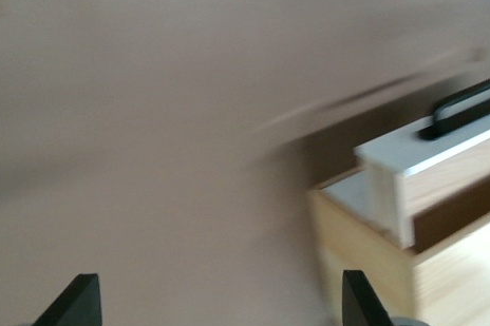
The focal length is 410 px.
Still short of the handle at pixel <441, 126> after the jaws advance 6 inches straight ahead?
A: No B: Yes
B
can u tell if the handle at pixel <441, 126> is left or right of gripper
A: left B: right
B
